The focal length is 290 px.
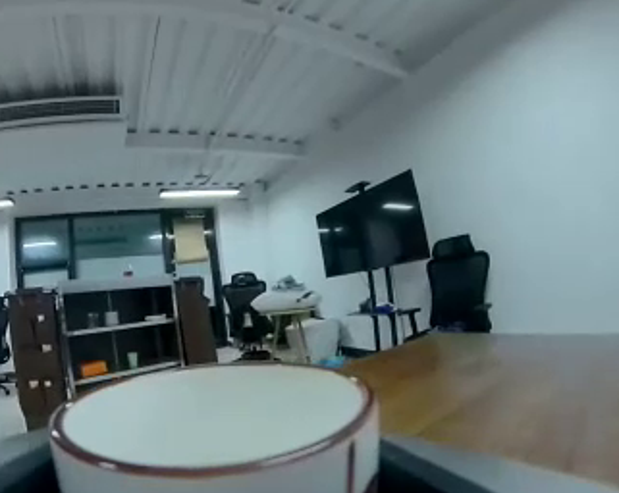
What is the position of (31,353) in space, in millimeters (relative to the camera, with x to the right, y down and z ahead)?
(-1516, 569, 1059)

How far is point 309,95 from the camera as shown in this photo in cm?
321.1

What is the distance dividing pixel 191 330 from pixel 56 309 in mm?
910

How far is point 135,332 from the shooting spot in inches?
73.57

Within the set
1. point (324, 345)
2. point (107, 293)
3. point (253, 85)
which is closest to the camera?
point (107, 293)

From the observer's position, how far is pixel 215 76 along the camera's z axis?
2.568 m

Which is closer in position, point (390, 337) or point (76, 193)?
point (390, 337)

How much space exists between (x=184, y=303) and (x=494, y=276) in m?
2.343

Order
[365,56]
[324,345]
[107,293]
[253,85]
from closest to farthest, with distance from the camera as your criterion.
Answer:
[107,293] → [365,56] → [253,85] → [324,345]

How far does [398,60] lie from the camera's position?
2.696 meters

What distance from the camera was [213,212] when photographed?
4.853 metres

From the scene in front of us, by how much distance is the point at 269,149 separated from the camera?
397.8 centimetres

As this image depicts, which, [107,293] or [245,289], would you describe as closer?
[107,293]

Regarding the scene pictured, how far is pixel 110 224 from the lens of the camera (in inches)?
159.53

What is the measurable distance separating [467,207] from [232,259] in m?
3.518

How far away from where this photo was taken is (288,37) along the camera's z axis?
2.062 meters

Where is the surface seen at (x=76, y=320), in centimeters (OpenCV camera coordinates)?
(-149.0, 45.6, 143.6)

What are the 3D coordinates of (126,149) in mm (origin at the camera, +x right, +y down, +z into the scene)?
(-2066, -1229, 2928)

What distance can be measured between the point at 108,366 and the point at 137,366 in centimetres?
25.6

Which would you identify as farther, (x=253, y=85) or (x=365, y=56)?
(x=253, y=85)

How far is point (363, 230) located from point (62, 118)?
9.612ft

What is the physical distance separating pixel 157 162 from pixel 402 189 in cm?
325.0

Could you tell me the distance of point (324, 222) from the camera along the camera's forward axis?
11.067 ft
